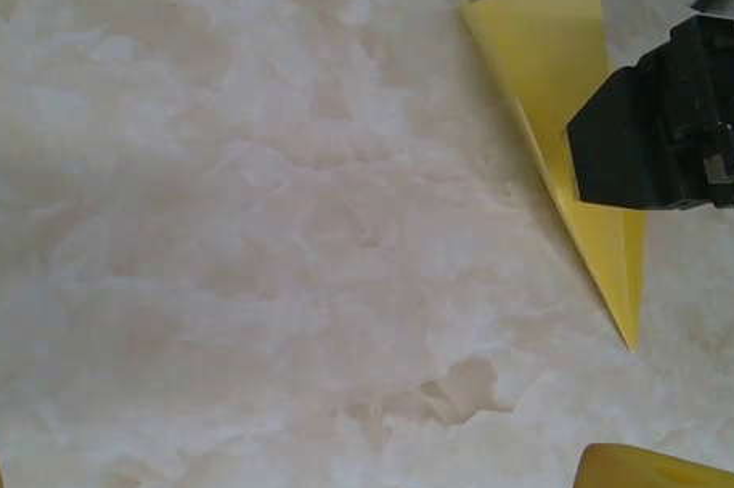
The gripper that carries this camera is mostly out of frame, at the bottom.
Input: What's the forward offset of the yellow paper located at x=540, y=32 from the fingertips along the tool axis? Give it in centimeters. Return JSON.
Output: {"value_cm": 28.2}
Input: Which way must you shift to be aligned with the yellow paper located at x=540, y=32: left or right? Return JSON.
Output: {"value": "right"}
